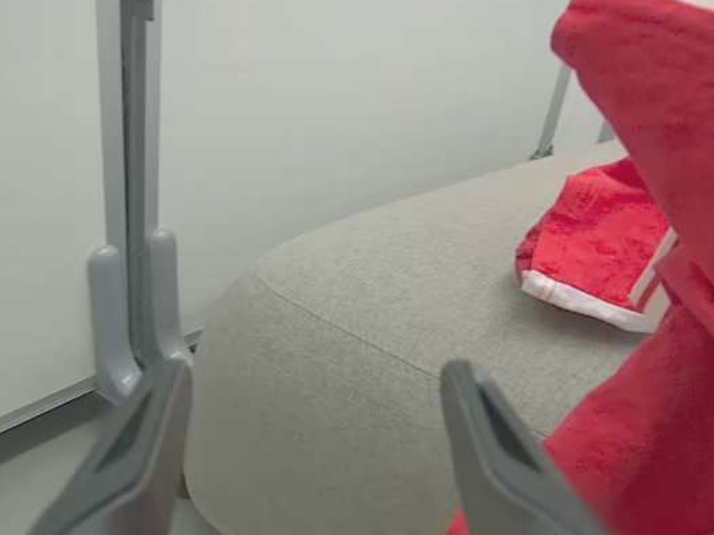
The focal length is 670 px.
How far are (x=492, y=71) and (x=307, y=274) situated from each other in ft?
2.92

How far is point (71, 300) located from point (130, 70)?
0.817 feet

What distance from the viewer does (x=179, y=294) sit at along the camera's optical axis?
845 mm

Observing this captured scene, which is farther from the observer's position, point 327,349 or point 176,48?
point 176,48

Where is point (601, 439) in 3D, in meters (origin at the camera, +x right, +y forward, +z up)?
(0.089, 0.238, -0.062)

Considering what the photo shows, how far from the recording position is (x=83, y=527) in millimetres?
70

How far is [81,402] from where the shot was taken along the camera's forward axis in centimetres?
85.3

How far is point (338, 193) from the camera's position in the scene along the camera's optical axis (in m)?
1.03

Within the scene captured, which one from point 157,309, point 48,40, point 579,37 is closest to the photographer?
point 579,37

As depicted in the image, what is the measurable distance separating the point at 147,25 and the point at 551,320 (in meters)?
0.49

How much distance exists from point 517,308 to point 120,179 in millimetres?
464

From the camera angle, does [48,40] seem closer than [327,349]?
No

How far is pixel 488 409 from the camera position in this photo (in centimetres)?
9.1

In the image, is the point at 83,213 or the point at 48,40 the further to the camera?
the point at 83,213

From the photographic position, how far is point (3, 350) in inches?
25.97

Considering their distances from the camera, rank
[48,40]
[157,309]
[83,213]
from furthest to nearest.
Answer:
1. [157,309]
2. [83,213]
3. [48,40]

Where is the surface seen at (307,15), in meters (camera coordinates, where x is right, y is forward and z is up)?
(-0.060, 0.837, 0.305)

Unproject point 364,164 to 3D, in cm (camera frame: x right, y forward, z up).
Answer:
(1.2, 105.9, 16.0)

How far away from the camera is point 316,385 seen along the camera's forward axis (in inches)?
17.15

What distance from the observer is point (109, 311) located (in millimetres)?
751

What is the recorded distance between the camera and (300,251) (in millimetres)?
529

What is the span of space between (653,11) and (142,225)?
0.66m

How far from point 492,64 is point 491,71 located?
1.2cm
